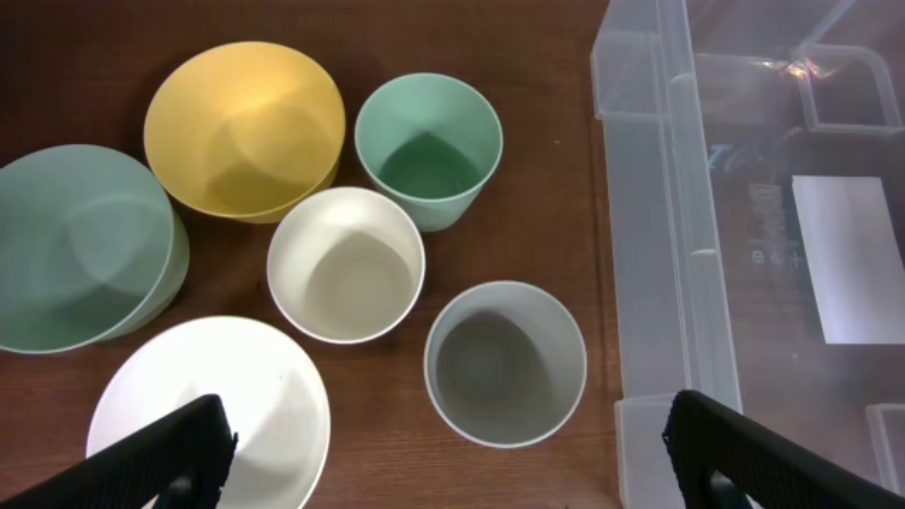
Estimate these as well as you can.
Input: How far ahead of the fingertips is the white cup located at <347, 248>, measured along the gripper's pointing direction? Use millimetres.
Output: 194 millimetres
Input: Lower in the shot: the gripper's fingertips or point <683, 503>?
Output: point <683, 503>
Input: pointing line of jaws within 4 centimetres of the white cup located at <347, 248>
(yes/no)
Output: no
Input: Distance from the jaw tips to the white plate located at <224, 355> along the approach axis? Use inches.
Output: 5.7 inches
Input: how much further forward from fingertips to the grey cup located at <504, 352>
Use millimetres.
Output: 165 millimetres
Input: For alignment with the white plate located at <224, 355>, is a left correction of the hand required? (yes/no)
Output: yes
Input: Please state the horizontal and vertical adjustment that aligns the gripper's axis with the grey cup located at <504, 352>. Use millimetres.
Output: 32 millimetres to the right, 111 millimetres down
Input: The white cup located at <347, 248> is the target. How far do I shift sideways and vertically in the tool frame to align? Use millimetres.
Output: 68 millimetres to the left, 52 millimetres down
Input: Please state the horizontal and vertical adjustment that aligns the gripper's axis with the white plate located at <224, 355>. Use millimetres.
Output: 134 millimetres to the left, 98 millimetres down
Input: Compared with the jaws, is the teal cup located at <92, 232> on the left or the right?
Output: left
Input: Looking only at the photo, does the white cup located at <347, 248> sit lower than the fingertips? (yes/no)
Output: no
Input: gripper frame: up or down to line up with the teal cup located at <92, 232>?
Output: down
